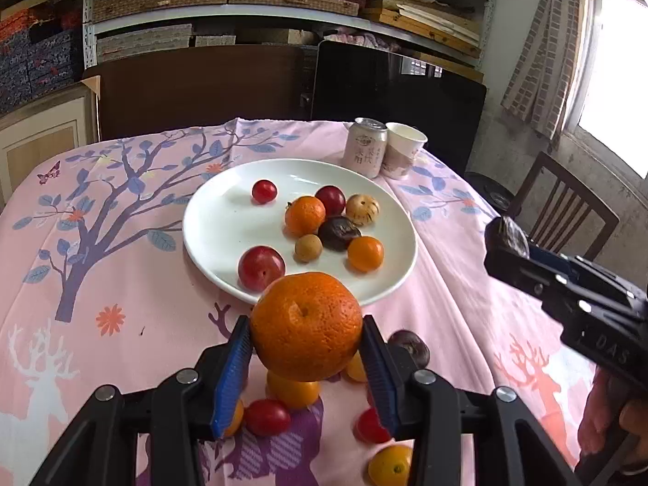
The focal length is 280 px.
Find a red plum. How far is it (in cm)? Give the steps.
Position in the image: (261, 268)
Edges: (239, 283), (278, 253)
Span in pixels = √((278 - 239)² + (283 - 253)²) = 49 px
Physical span ≈ 4.2 cm
Depth = focal length · physical span / span in pixels = 280 · 4.2 / 49 = 24.0 cm
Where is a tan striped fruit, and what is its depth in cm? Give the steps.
Position in the image: (363, 210)
Edges: (345, 210), (379, 210)
Span in pixels = 379 - 345 = 34 px
Physical span ≈ 4.1 cm
Depth = focal length · physical span / span in pixels = 280 · 4.1 / 34 = 33.8 cm
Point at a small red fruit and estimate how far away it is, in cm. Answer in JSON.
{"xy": [264, 191], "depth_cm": 33.8}
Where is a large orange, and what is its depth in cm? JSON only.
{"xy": [306, 325], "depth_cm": 9.9}
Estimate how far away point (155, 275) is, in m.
0.257
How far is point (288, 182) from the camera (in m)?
0.385
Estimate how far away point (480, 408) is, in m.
0.061
